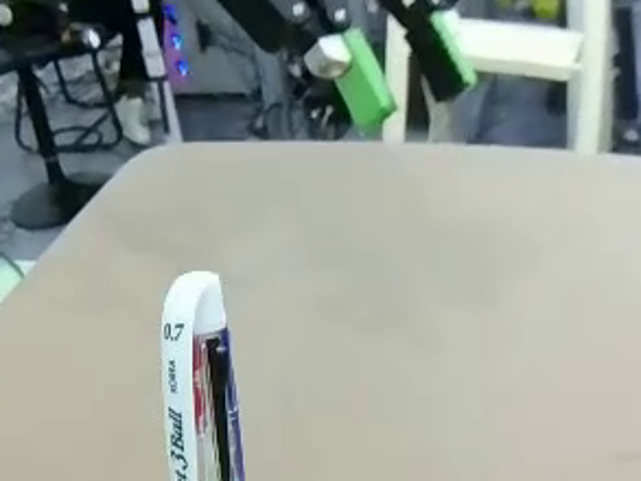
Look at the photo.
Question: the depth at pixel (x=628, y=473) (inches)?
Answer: Around 13.6 in.

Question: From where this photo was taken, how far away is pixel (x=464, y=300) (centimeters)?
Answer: Depth: 46.9 cm.

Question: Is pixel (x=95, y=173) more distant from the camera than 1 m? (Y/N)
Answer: Y

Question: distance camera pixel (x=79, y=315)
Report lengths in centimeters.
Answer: 49.9 cm, roughly.

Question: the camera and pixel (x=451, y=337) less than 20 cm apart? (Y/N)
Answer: N

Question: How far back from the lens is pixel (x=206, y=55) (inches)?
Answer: 124.9 in, roughly.

